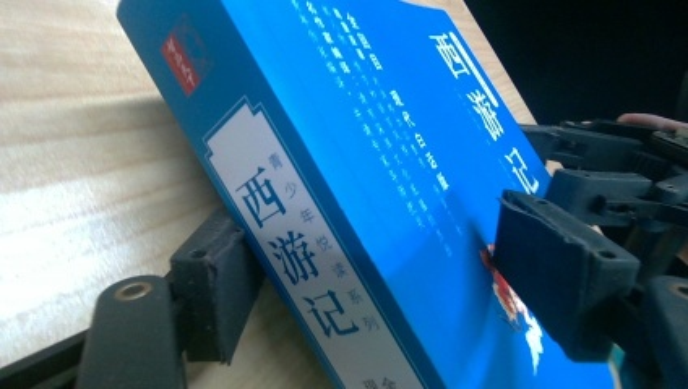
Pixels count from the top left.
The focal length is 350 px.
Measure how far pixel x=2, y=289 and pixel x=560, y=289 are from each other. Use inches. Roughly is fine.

Looks like 4 inches.

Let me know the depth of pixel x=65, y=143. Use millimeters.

It's 82 millimeters away.

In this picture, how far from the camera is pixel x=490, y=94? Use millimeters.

Depth: 178 millimeters.

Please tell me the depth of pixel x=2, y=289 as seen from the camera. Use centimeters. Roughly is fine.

Close to 7 centimeters.

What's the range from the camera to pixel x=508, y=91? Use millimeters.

Pixel x=508, y=91 sits about 411 millimeters away.

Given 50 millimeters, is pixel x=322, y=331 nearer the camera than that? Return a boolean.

false

